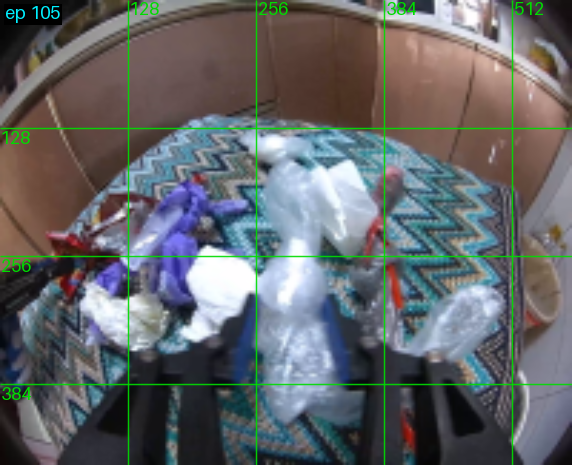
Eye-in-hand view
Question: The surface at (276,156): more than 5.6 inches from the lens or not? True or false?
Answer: true

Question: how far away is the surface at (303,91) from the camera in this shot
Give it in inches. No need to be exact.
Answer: 24 inches

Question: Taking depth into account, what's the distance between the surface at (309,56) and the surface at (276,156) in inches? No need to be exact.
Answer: 23 inches

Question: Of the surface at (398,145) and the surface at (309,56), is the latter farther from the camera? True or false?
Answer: true

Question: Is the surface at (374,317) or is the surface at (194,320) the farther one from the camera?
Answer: the surface at (194,320)

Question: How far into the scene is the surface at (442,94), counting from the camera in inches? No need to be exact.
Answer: 23 inches

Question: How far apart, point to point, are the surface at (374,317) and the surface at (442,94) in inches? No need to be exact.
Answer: 39 inches

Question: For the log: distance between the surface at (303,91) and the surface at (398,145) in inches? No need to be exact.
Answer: 21 inches

